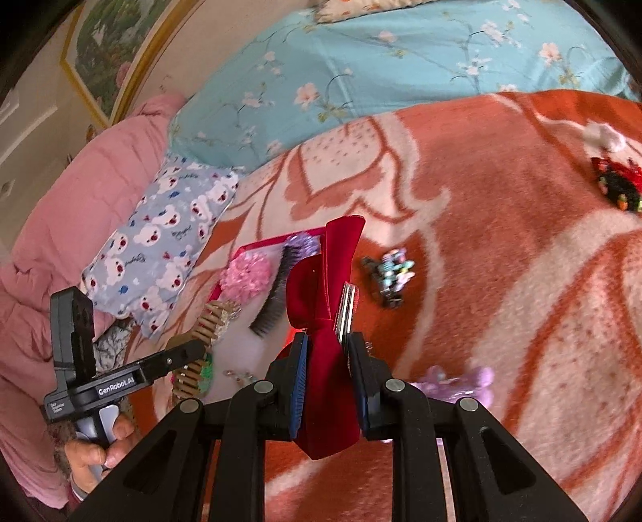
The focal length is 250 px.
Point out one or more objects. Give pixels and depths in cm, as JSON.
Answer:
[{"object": "red velvet bow", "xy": [325, 321], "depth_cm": 11.9}, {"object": "bear-print pillow", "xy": [161, 257], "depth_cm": 50.5}, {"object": "box", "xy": [261, 245], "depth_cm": 43.7}]

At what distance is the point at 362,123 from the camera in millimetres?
432

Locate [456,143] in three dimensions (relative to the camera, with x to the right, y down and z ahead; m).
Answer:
(0.219, -0.223, 0.332)

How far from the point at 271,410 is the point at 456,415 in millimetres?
59

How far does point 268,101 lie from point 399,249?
1.570 feet

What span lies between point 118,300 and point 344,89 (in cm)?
71.8

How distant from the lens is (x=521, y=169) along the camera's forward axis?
0.229 metres

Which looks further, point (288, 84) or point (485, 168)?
point (288, 84)

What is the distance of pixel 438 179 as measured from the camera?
0.326 meters

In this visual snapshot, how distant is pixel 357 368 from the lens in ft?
0.281

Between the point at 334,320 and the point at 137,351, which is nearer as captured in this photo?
the point at 334,320

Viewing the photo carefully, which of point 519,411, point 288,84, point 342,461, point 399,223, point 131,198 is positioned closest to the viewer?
point 519,411

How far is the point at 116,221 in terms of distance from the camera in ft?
1.674

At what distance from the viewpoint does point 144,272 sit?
0.479 meters

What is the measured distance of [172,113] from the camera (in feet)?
2.135

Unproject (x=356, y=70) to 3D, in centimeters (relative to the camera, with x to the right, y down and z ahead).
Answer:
(6.3, -41.6, 37.3)

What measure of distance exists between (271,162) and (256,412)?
0.645 metres

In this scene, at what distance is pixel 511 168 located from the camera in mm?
241
